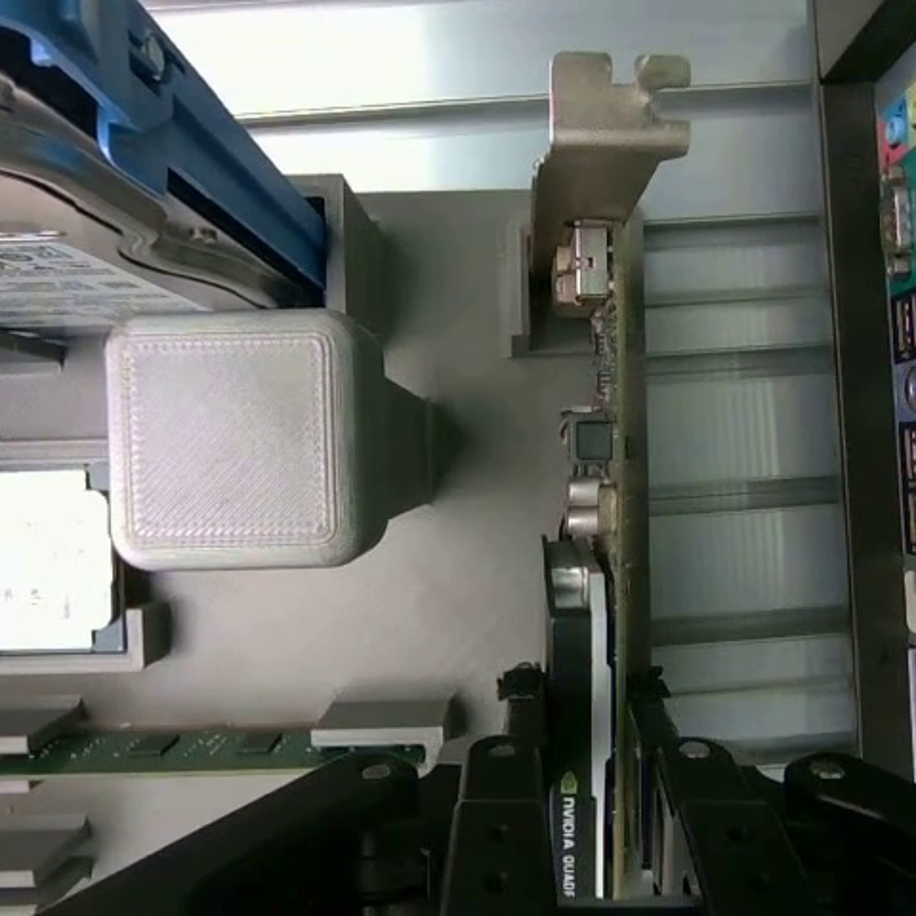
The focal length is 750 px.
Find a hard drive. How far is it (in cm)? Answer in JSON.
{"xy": [46, 268], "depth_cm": 13.5}
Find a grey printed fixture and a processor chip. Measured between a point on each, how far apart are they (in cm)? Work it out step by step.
Grey printed fixture: at (386, 724), depth ≈ 20.1 cm
Processor chip: at (33, 554), depth ≈ 20.4 cm
Difference across the image ≈ 10.7 cm
Depth difference = 20.4 − 20.1 = 0.3 cm
Total distance = √(difference across the image² + depth difference²) = √(10.7² + 0.3²) = 10.7 cm
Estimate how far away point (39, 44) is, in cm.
7.4
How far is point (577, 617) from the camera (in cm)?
14.7
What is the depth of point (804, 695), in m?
0.23
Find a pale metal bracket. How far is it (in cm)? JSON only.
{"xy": [603, 172], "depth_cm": 11.2}
